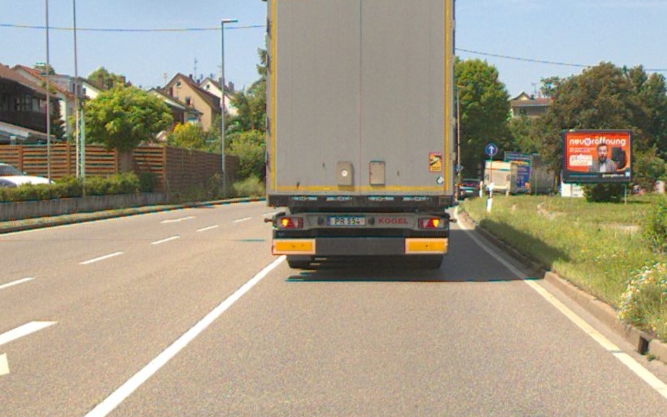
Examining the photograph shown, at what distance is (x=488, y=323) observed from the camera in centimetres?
1387

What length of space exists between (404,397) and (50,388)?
8.21 ft

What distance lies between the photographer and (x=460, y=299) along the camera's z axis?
54.1 ft

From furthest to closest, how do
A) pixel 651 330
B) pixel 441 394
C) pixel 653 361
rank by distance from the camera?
pixel 651 330
pixel 653 361
pixel 441 394

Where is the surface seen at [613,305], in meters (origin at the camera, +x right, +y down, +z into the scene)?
(2.90, 0.96, 14.37)

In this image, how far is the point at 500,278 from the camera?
19287mm

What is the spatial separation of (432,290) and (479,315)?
3.33 metres

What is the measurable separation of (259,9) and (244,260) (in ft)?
18.6

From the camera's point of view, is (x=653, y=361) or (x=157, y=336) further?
(x=157, y=336)

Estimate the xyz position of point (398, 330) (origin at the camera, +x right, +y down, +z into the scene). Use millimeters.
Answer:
(627, 1111, 13435)

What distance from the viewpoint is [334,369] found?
35.2 feet

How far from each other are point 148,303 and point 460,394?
7.04m

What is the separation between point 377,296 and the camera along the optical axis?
659 inches

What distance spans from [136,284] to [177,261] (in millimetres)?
4633

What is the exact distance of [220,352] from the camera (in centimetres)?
1181

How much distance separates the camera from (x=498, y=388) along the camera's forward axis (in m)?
9.85

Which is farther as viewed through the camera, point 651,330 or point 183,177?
point 183,177

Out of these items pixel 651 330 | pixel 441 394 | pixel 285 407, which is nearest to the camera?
pixel 285 407

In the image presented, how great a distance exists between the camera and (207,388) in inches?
391

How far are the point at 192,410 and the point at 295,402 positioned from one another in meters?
0.80

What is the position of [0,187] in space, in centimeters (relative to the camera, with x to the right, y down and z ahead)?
(-888, -54, 3787)

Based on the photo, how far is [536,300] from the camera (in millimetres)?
16263

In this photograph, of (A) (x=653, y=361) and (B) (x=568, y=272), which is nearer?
(A) (x=653, y=361)
